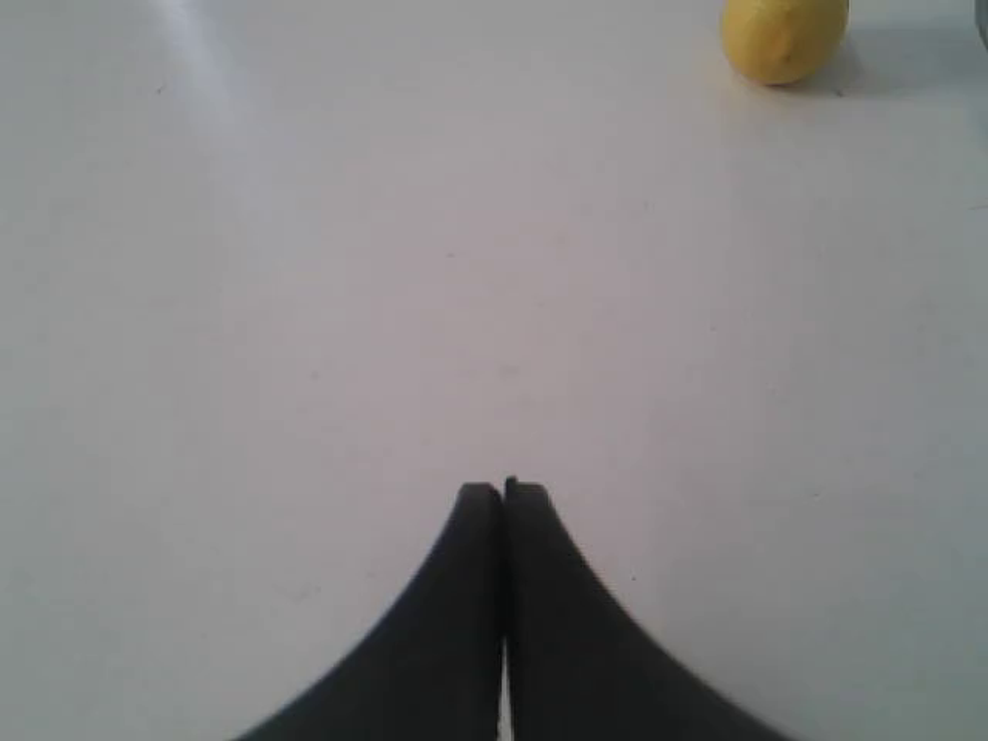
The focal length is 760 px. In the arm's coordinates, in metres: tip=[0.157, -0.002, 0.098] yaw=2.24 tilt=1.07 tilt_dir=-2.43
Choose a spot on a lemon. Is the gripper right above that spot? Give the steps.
Lemon: at (777, 39)
Where the gripper would land: (524, 719)
Gap right in the image: about 0.119 m
Gap up in the image: about 0.270 m
Image right, in the arm's axes = (cos(yaw), sin(yaw)) = (cos(2.24), sin(2.24)) = (-0.620, 0.784)
Image up, in the arm's axes = (-sin(yaw), cos(yaw)) = (-0.784, -0.620)
Move = gap right * image right + gap up * image up = 0.119 * (-0.620, 0.784) + 0.270 * (-0.784, -0.620) = (-0.285, -0.074) m
Goal = tip + move = (0.157, -0.002) + (-0.285, -0.074) = (-0.128, -0.076) m
Distance to move = sqrt((-0.285)^2 + (-0.074)^2) = 0.294 m
Lined up (within 0.02 m)? 0.294 >= 0.02, so no
